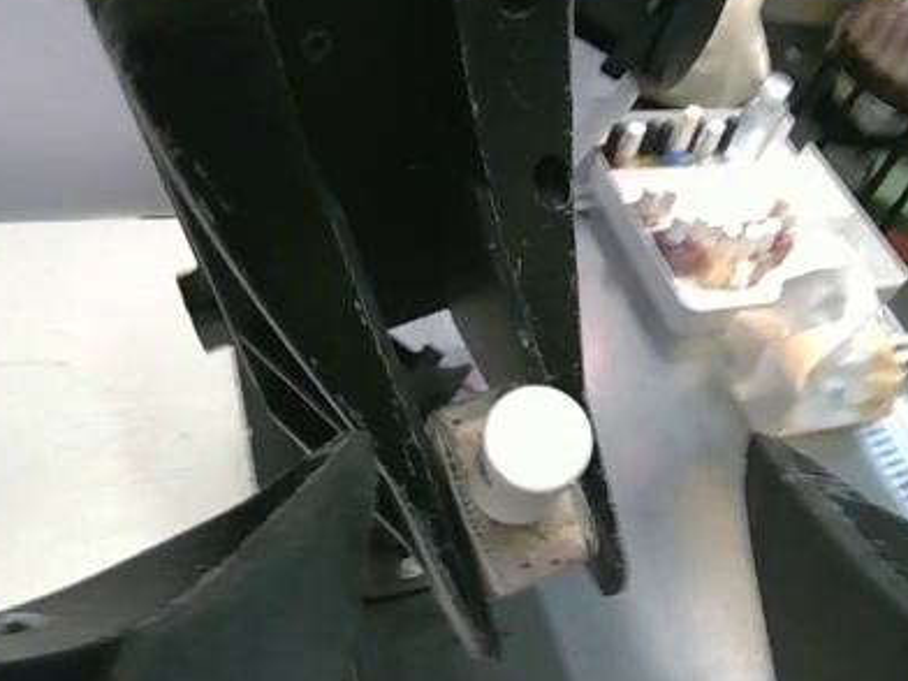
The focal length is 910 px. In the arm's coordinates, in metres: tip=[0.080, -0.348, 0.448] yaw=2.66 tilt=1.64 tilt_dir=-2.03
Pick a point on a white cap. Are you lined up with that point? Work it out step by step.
White cap: pixel (533, 441)
Going straight down, the gripper lands at: (557, 454)
Error right in the picture ≈ -0.007 m
Error up in the picture ≈ -0.007 m
Picture right, in the arm's axes = (cos(yaw), sin(yaw)) = (cos(2.66), sin(2.66)) = (-0.886, 0.463)
Picture up, in the arm's axes = (-sin(yaw), cos(yaw)) = (-0.463, -0.886)
Move = error right * picture right + error up * picture up = -0.007 * (-0.886, 0.463) + (-0.007) * (-0.463, -0.886) = (0.009, 0.003) m
Target = tip + move = (0.080, -0.348) + (0.009, 0.003) = (0.089, -0.345) m
Distance to move = sqrt(0.009^2 + 0.003^2) = 0.009 m
Lined up (within 0.02 m)? 0.009 < 0.02, so yes
